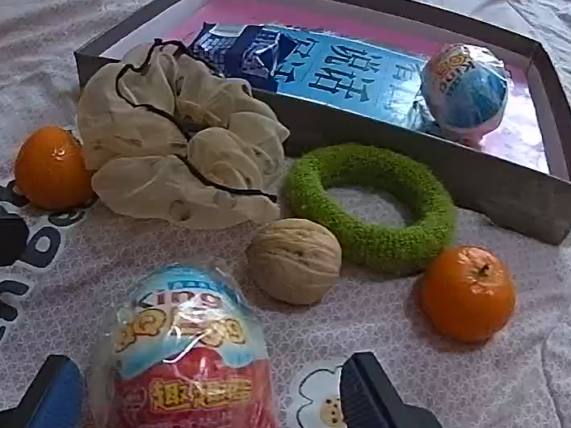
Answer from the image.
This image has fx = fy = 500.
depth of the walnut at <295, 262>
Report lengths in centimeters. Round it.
Close to 17cm.
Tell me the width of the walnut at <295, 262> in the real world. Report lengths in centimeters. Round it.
Approximately 3cm.
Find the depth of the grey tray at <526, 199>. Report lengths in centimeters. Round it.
Maybe 21cm.
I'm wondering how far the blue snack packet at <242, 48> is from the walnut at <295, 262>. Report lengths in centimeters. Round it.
That's roughly 17cm.
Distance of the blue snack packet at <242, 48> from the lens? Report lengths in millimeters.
Somewhere near 290mm.
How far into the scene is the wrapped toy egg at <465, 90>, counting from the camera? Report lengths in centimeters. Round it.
24cm, roughly.
